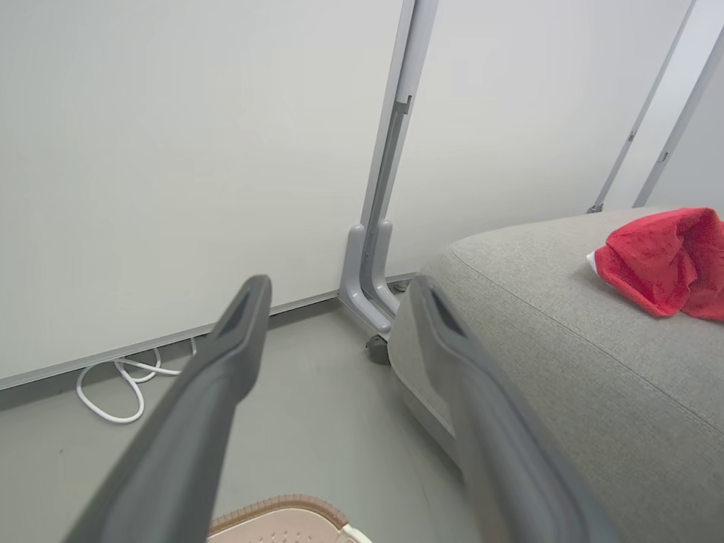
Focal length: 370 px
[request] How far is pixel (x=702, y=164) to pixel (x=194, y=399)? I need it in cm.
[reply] 156.7 centimetres
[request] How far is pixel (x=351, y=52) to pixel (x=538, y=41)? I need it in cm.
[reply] 48.3 centimetres
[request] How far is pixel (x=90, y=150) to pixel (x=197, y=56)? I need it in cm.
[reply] 17.6 centimetres
